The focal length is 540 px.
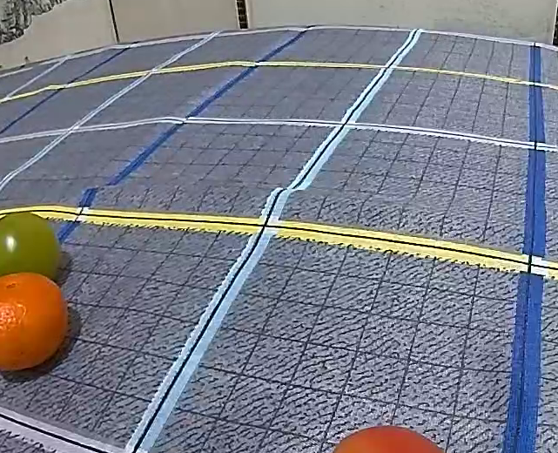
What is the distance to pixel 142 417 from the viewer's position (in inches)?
5.95

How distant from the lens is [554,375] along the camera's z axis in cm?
13.8

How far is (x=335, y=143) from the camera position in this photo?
277mm

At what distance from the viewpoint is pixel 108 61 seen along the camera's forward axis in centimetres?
53.6

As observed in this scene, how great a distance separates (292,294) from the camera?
18.4 centimetres

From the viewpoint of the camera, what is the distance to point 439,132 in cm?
27.7

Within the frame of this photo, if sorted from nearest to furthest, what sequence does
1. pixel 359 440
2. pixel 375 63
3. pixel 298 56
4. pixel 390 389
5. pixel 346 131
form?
pixel 359 440 → pixel 390 389 → pixel 346 131 → pixel 375 63 → pixel 298 56

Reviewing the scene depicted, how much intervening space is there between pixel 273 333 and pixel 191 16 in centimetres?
93.2

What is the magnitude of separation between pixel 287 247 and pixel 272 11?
2.439 ft

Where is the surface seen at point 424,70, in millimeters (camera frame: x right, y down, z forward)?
(97, -116, 366)

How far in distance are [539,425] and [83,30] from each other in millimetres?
1368

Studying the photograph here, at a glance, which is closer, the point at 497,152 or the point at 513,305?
the point at 513,305

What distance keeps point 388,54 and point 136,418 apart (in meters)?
0.342

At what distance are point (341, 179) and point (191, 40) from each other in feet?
1.191

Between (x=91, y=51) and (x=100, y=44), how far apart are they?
72.0cm

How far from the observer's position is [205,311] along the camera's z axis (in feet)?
0.606

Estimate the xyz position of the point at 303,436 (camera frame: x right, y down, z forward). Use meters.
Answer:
(0.006, 0.056, 0.136)

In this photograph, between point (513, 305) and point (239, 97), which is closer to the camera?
point (513, 305)

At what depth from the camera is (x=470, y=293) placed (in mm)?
171

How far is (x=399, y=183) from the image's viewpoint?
23.6 centimetres

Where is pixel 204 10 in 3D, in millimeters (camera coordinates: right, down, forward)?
(-152, -408, 940)

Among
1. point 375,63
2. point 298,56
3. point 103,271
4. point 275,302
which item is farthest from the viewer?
point 298,56

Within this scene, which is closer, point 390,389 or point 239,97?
point 390,389
